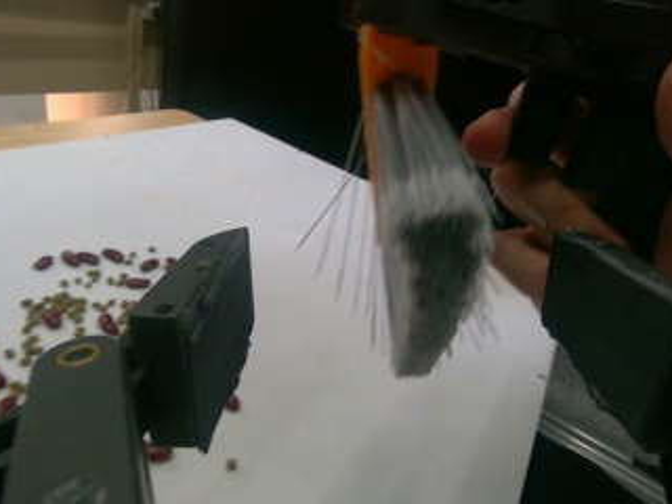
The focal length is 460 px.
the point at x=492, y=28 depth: 10cm.
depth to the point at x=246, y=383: 26cm.
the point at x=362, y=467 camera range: 23cm.
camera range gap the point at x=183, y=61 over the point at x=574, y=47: 129cm.
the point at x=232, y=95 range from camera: 126cm.
